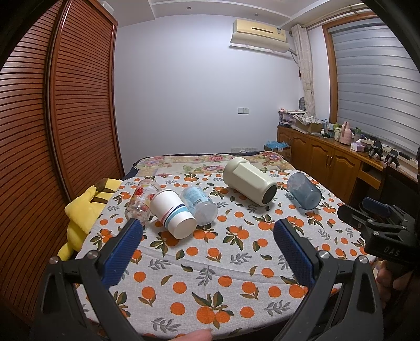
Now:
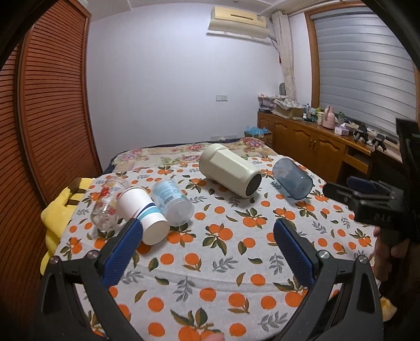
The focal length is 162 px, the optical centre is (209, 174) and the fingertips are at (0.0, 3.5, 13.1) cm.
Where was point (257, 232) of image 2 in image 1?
[270, 235]
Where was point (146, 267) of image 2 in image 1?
[174, 256]
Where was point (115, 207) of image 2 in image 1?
[148, 205]
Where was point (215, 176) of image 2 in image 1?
[237, 186]
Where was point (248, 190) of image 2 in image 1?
[264, 199]
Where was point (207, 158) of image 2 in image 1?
[230, 170]
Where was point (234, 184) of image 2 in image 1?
[253, 194]
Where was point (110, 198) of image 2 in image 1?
[144, 198]
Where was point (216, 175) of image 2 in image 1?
[237, 184]
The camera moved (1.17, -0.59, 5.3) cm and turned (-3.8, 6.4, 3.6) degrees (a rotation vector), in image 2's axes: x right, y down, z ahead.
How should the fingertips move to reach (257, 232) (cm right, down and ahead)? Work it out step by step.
Match in image 1: (270, 235)
Lens distortion: too large to triangulate
Estimated depth ≈ 25.8 cm
Right of the camera ≈ 8.5 cm
Down from the camera ≈ 10.1 cm
From the fingertips = (right, down, depth) − fingertips = (8.5, 10.1, 25.8) − (0.0, 3.5, 13.1) = (8.5, 6.6, 12.7) cm
Would the fingertips close on that exact spot? no
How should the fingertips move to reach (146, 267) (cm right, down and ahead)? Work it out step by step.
Match in image 1: (174, 256)
Lens distortion: too large to triangulate
Estimated depth ≈ 19.3 cm
Right of the camera ≈ -9.0 cm
Down from the camera ≈ 13.5 cm
From the fingertips = (right, down, depth) − fingertips = (-9.0, 13.5, 19.3) − (0.0, 3.5, 13.1) = (-9.0, 10.0, 6.2) cm
Would the fingertips close on that exact spot? no
